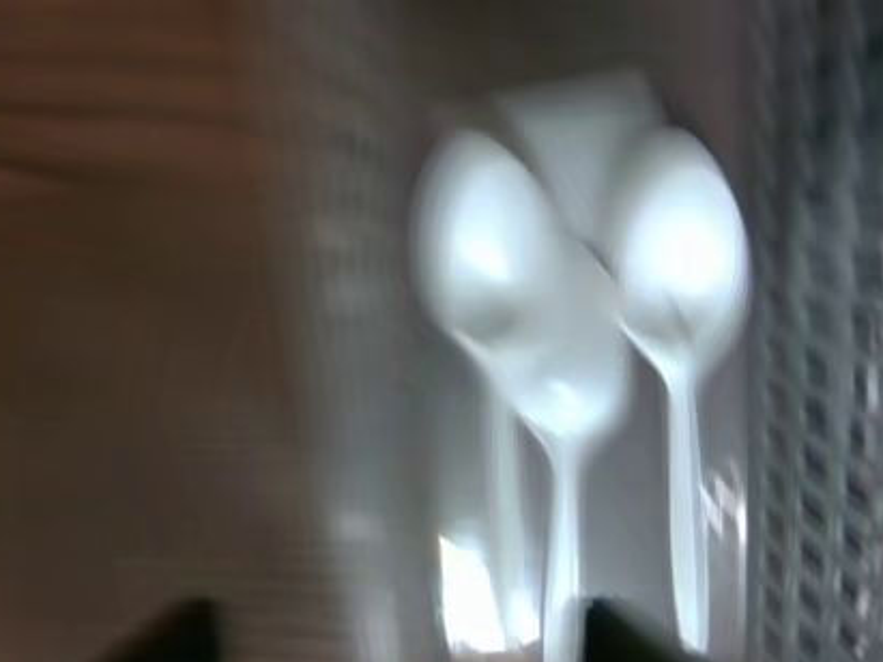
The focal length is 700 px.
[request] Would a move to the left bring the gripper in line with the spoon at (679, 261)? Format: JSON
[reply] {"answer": false}
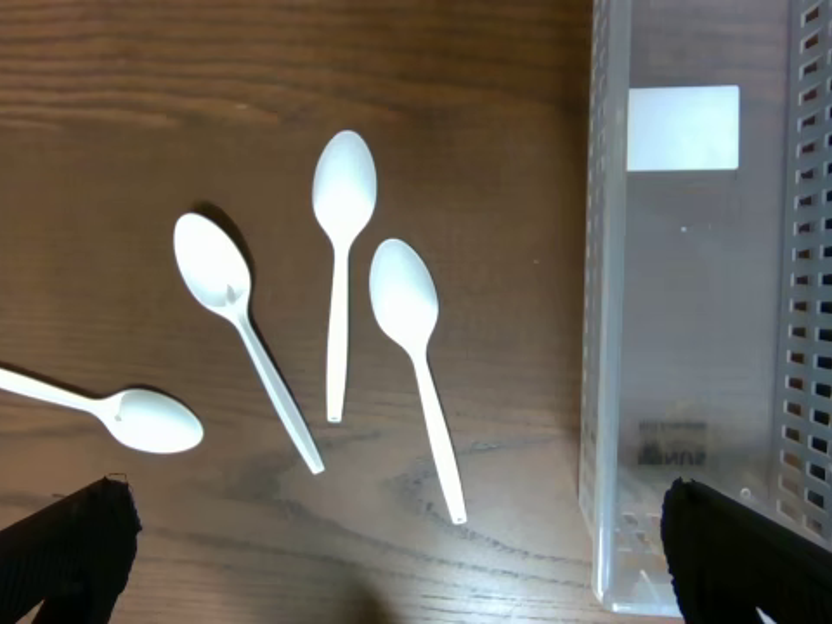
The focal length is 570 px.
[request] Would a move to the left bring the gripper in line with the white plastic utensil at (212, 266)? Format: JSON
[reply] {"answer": true}
